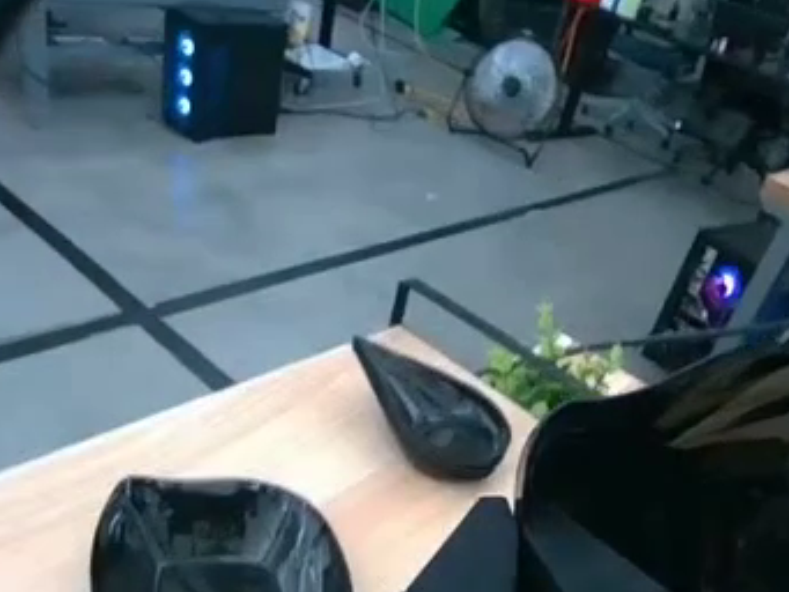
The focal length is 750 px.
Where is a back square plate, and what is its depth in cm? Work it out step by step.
Position in the image: (216, 572)
Edges: (91, 578), (348, 578)
Span in the image = 348 - 91 = 257 px
True span ~ 8.5 cm
Depth = focal length * true span / span in the image = 750 * 8.5 / 257 = 24.8 cm
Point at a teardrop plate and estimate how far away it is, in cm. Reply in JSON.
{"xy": [431, 410], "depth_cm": 36.3}
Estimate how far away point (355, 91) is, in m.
4.102
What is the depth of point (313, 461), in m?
0.351
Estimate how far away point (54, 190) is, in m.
2.571
